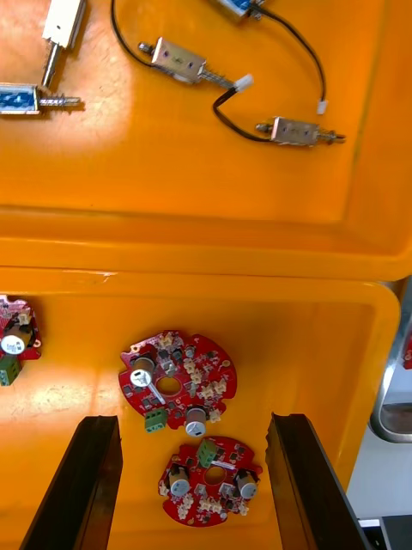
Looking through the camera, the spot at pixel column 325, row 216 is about ten inches away.
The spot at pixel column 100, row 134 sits eight inches from the camera.
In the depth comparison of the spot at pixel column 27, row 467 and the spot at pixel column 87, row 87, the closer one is the spot at pixel column 87, row 87.
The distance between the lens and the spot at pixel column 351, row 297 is eight inches.
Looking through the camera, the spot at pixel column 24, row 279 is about seven inches away.
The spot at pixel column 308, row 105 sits nine inches from the camera.
